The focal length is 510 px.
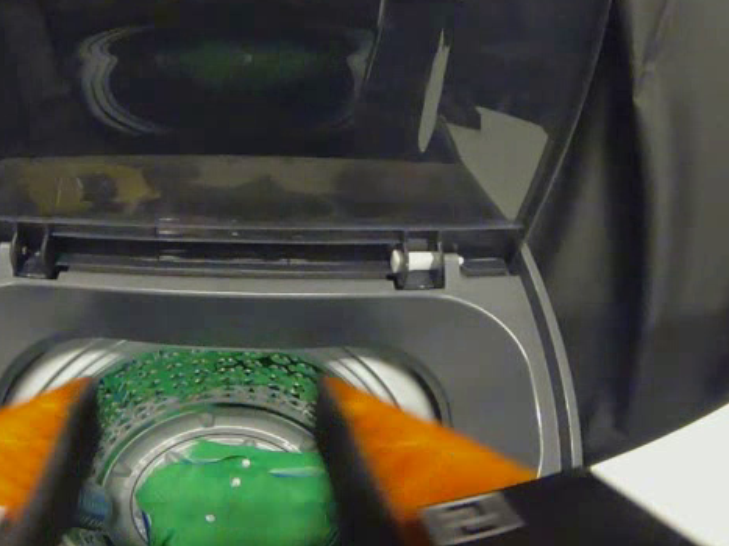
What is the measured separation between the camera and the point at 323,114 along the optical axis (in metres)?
0.22

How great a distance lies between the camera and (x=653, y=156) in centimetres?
68.5

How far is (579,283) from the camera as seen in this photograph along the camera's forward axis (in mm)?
941

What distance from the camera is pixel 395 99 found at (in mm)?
222

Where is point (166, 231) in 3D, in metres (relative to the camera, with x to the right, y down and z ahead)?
(-0.112, -0.026, 0.275)

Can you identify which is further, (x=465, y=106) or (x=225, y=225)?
(x=225, y=225)

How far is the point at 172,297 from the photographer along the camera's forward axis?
0.807 feet

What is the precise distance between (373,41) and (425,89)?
0.126ft

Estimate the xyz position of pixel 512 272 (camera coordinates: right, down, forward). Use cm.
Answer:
(9.3, 0.2, 31.0)

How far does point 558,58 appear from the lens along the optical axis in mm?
214

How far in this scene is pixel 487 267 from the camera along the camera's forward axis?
309mm

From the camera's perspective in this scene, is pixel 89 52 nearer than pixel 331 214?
Yes

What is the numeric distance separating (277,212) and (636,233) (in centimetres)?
71.2

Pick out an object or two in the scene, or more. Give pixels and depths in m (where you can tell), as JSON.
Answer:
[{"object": "perforated polished-metal drum", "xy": [213, 382]}, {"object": "dark translucent plastic lid", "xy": [220, 56], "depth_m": 0.188}, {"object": "green cloth", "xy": [236, 520]}]

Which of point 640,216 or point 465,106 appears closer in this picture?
point 465,106

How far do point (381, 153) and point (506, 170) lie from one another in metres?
0.07

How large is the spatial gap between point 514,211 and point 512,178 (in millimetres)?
30

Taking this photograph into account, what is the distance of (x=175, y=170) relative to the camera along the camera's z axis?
246 millimetres
